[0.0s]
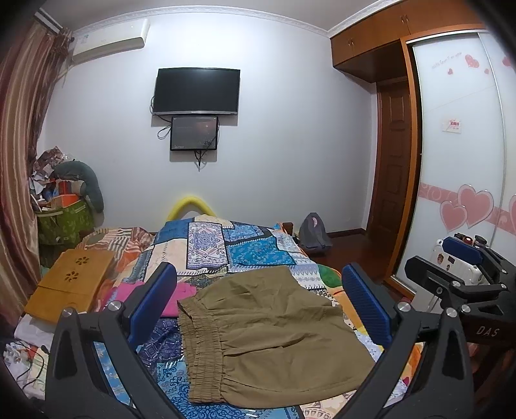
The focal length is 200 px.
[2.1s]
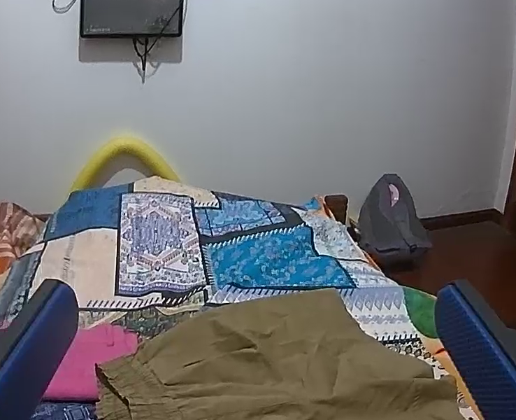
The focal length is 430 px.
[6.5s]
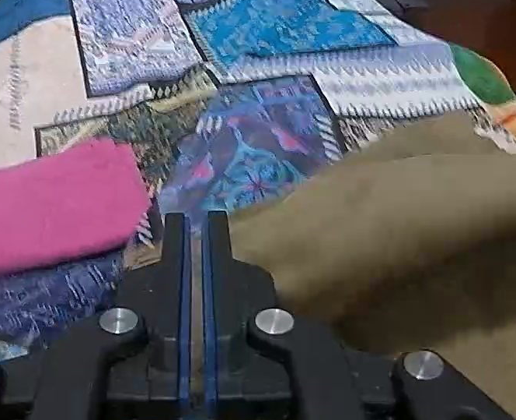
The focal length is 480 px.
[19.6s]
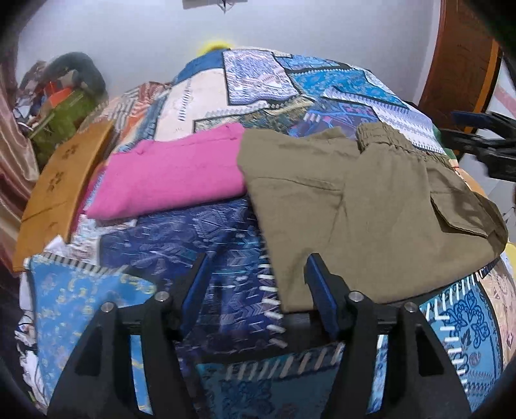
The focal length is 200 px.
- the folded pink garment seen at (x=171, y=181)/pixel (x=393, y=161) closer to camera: Pixel (x=393, y=161)
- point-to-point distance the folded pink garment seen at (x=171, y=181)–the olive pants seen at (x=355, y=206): 0.20 m
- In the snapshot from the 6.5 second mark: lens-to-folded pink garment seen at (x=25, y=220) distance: 0.41 m
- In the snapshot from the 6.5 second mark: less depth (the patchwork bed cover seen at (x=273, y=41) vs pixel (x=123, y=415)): Pixel (x=123, y=415)
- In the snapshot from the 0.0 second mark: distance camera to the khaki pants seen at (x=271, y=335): 0.33 m
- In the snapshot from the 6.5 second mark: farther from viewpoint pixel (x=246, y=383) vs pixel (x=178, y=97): Pixel (x=178, y=97)
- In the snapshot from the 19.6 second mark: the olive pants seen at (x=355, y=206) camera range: 0.13 m
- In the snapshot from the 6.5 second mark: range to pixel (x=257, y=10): 0.67 m
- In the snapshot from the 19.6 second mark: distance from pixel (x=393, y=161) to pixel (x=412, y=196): 0.04 m
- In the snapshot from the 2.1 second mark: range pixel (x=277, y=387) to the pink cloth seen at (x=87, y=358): 0.26 m
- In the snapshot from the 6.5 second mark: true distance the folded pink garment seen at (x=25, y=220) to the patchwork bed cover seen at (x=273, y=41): 0.36 m
